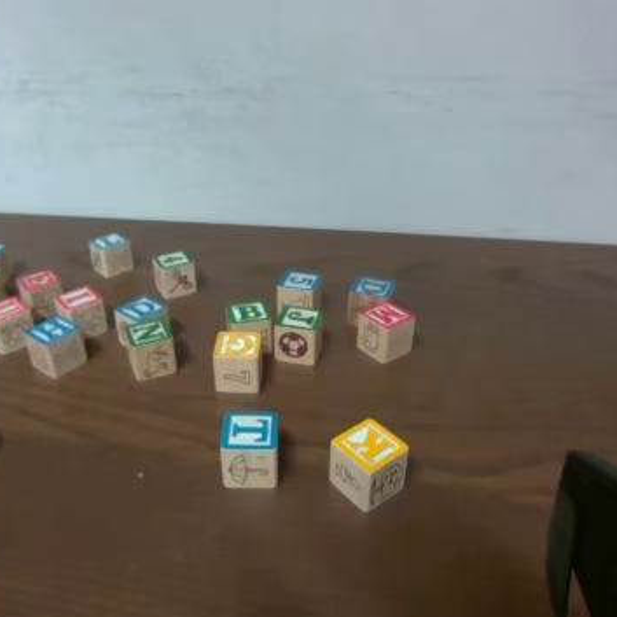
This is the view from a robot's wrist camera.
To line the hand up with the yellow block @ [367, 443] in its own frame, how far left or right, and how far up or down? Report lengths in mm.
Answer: The gripper should go 60 mm right and 116 mm down.
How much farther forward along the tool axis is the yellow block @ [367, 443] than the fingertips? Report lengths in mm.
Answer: The yellow block @ [367, 443] is 172 mm ahead.
